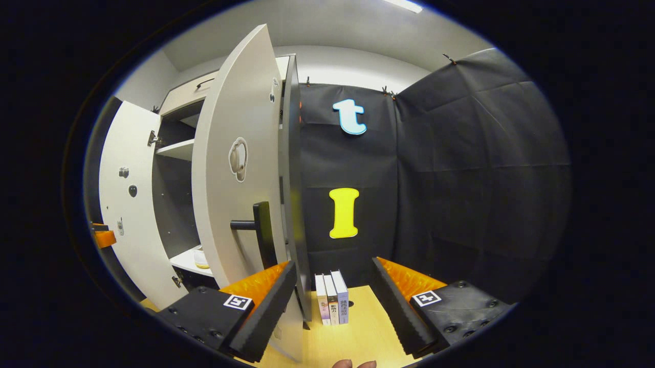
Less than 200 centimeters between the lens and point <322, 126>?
yes
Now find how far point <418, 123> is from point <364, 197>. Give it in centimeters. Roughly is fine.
64 centimeters
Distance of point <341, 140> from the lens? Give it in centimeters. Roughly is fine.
97 centimeters
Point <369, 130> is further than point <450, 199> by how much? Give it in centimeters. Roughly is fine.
37 centimeters
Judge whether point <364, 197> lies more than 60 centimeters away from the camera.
yes
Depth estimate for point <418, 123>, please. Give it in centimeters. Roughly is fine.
85 centimeters
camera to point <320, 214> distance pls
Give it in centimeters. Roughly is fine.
94 centimeters
